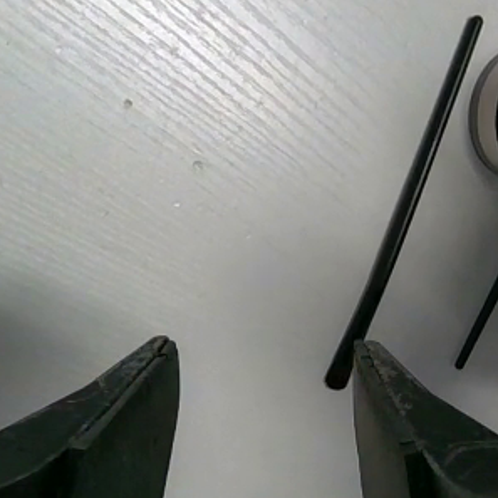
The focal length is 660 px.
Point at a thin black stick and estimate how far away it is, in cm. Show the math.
Location: (339, 371)
Edges: (333, 388), (480, 18)
Span in the image = √((480 - 333)² + (388 - 18)²) = 398 px
Physical span ≈ 17.8 cm
Depth = focal length × physical span / span in the image = 660 × 17.8 / 398 = 29.5 cm
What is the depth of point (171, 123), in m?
0.24
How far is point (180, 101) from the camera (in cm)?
24.5
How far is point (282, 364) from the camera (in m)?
0.29
